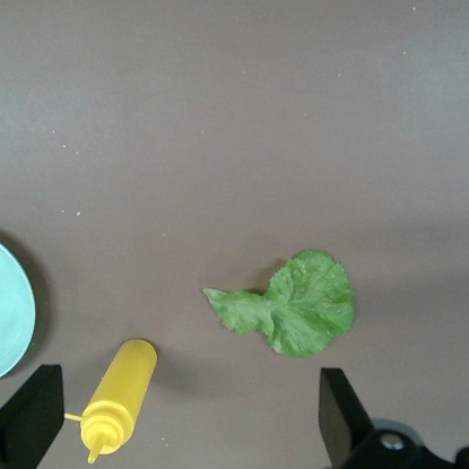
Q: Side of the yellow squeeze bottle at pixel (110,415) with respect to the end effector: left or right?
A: left
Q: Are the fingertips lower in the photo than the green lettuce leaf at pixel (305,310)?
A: yes
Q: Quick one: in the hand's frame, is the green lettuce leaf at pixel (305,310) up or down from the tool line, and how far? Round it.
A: down: 8 cm
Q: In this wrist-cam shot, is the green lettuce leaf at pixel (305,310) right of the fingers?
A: yes
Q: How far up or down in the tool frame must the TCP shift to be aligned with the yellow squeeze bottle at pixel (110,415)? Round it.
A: down: 14 cm
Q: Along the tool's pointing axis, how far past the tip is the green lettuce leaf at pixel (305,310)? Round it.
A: approximately 33 cm
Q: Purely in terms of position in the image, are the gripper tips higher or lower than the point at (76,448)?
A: higher
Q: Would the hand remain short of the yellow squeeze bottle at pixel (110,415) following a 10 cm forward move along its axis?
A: yes
